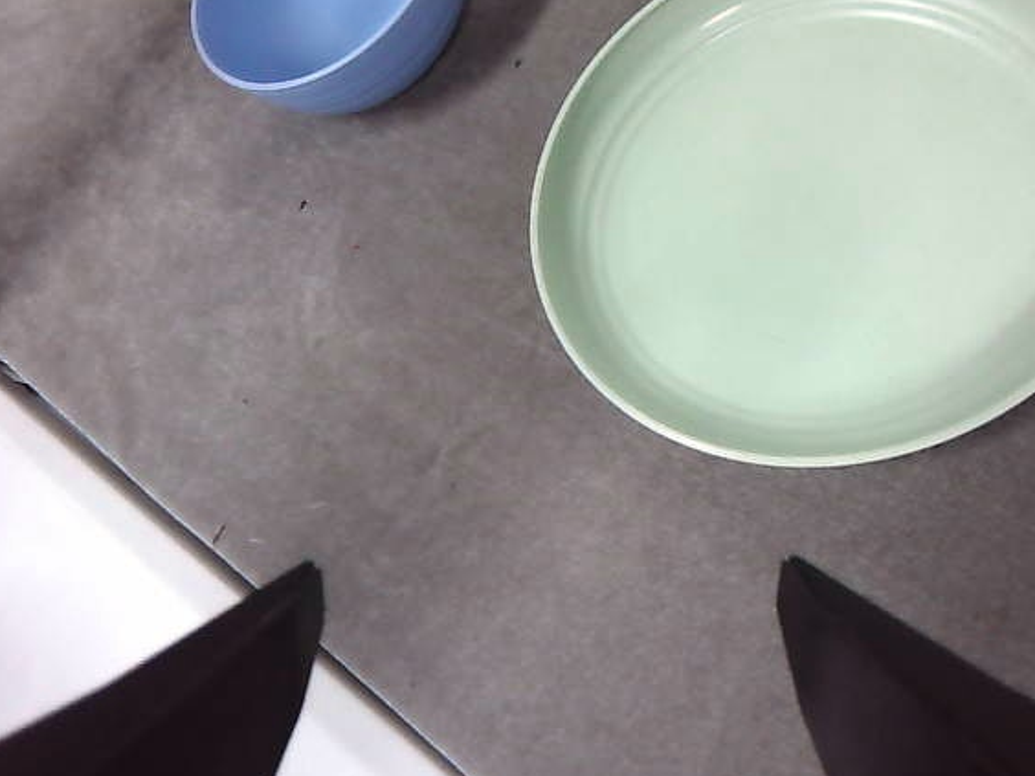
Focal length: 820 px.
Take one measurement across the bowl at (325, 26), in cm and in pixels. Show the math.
Real size ≈ 12.0 cm
Edge pixels: (191, 33), (454, 33)
Size in the image = 454 − 191 = 263 px
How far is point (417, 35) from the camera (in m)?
0.358
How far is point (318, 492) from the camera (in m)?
0.348
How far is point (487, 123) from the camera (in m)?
0.369
